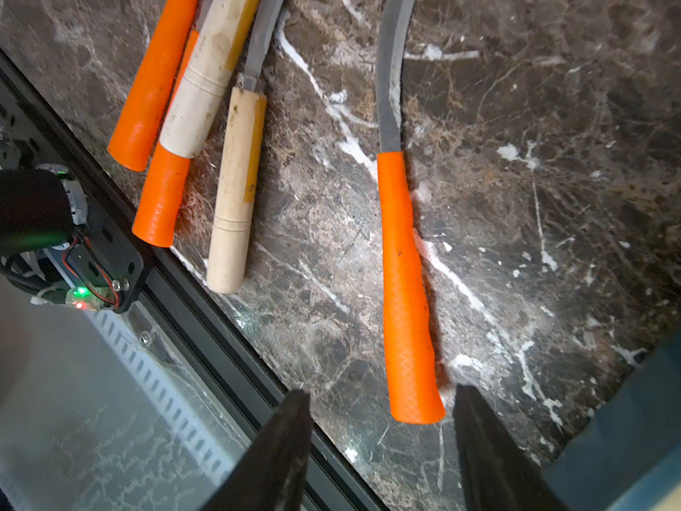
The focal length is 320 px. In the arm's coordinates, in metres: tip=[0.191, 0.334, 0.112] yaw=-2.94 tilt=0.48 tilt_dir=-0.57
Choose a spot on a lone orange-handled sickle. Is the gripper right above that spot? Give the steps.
Lone orange-handled sickle: pixel (403, 284)
Spot straight below the gripper: (444, 289)
Error right in the picture ≈ -0.020 m
Error up in the picture ≈ 0.006 m
Picture right, in the arm's axes = (cos(yaw), sin(yaw)) = (cos(-2.94), sin(-2.94)) = (-0.980, -0.200)
Picture up, in the arm's axes = (-sin(yaw), cos(yaw)) = (0.200, -0.980)
Move = error right × picture right + error up × picture up = -0.020 × (-0.980, -0.200) + 0.006 × (0.200, -0.980) = (0.021, -0.002) m
Goal = tip + move = (0.191, 0.334) + (0.021, -0.002) = (0.212, 0.332) m
Length of the move = √(0.021² + (-0.002)²) = 0.021 m
Lined up (within 0.02 m)? 0.021 ≥ 0.02, so no
